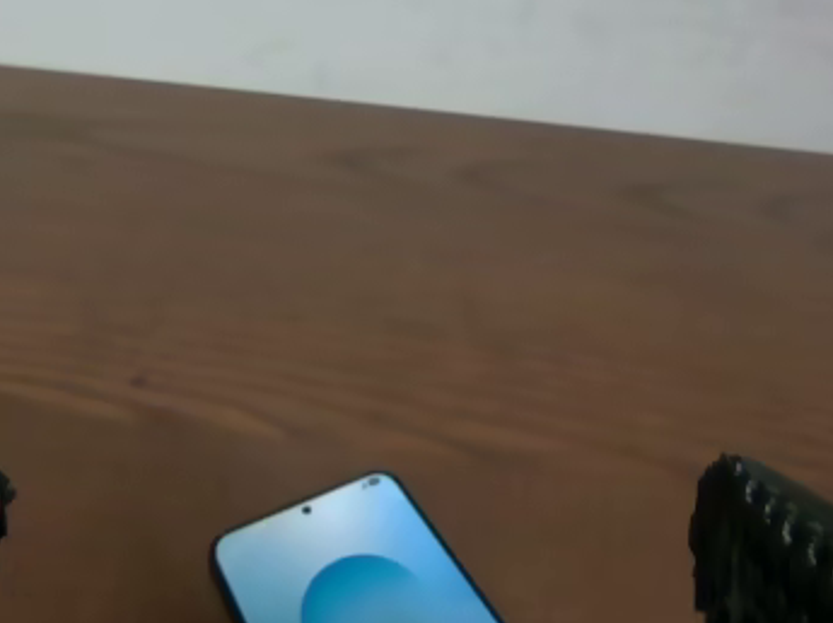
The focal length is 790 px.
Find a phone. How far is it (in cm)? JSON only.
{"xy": [344, 580], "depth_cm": 25.8}
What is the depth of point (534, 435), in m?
0.33
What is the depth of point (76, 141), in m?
0.53
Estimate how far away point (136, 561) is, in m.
0.27
